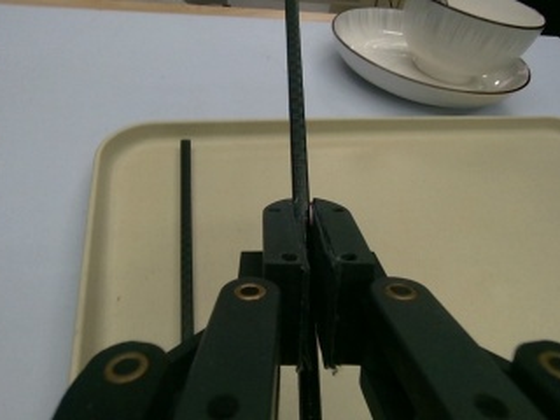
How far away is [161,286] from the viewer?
6.35 inches

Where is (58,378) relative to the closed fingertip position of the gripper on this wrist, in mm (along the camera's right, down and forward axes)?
(-85, 55, 19)

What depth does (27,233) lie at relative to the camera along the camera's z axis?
17.0cm

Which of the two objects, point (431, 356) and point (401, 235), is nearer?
point (431, 356)

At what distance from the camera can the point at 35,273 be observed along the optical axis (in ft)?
0.518

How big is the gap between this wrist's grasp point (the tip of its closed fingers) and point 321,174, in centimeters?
12.8

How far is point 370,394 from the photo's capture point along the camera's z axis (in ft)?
0.242

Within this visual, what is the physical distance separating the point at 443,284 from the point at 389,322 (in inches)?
5.66

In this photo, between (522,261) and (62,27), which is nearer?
(522,261)

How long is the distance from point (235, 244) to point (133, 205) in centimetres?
5.6

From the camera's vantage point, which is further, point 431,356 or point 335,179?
point 335,179

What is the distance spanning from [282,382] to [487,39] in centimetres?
29.5

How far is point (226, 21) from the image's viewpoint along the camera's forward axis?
1.297ft

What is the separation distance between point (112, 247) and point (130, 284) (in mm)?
23

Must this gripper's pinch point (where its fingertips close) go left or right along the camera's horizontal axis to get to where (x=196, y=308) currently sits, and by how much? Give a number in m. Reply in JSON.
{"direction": "left", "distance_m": 0.040}

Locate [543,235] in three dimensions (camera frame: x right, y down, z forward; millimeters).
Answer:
(156, 15, 231)

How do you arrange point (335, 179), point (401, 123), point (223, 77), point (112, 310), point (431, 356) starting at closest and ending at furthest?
point (431, 356) → point (112, 310) → point (335, 179) → point (401, 123) → point (223, 77)

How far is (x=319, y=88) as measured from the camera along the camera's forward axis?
0.322m

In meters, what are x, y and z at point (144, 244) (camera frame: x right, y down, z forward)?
(-0.064, 0.016, 0.175)

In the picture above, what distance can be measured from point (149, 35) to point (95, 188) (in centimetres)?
22.4

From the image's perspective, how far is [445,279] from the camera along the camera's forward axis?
0.636 feet

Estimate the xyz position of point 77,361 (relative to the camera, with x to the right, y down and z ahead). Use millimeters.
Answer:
(-68, 51, 124)

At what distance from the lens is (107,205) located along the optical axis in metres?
0.185

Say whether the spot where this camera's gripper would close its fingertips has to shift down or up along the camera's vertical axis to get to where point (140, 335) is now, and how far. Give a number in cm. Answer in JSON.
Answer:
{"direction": "down", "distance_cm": 4.2}

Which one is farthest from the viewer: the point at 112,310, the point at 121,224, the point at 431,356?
the point at 121,224

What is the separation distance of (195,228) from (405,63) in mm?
285

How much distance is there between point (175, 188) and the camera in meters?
0.205
